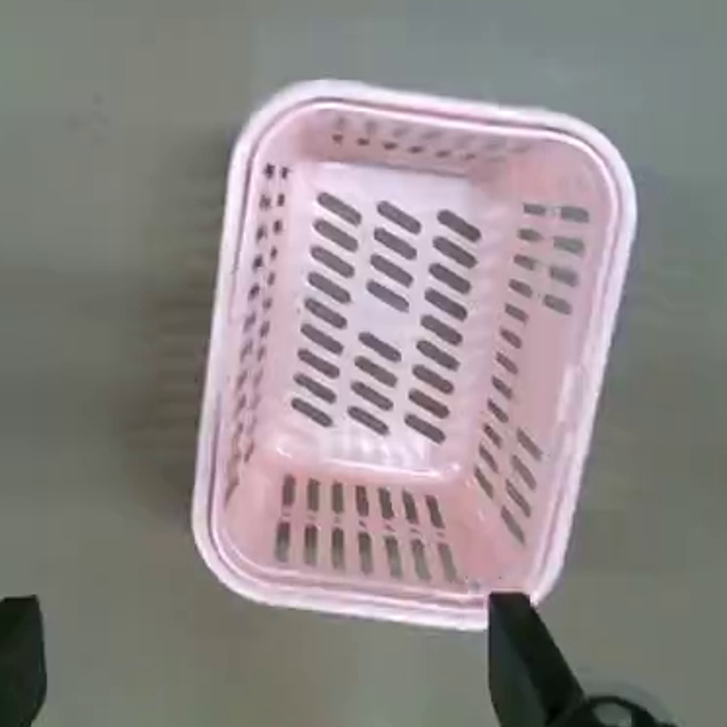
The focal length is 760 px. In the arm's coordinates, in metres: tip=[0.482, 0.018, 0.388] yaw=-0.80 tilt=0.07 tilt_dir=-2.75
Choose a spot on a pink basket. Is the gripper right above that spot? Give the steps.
Pink basket: pixel (425, 250)
Where the gripper would land: (317, 314)
Offset right in the image ≈ 0.075 m
Offset up in the image ≈ 0.044 m
Image right, in the arm's axes = (cos(yaw), sin(yaw)) = (cos(-0.80), sin(-0.80)) = (0.697, -0.717)
Image up, in the arm's axes = (-sin(yaw), cos(yaw)) = (0.717, 0.697)
Move = offset right * image right + offset up * image up = 0.075 * (0.697, -0.717) + 0.044 * (0.717, 0.697) = (0.084, -0.023) m
New position = tip + move = (0.482, 0.018) + (0.084, -0.023) = (0.566, -0.005) m
Length of the move = sqrt(0.084^2 + (-0.023)^2) = 0.087 m
Lined up (within 0.02 m)? 0.087 >= 0.02, so no
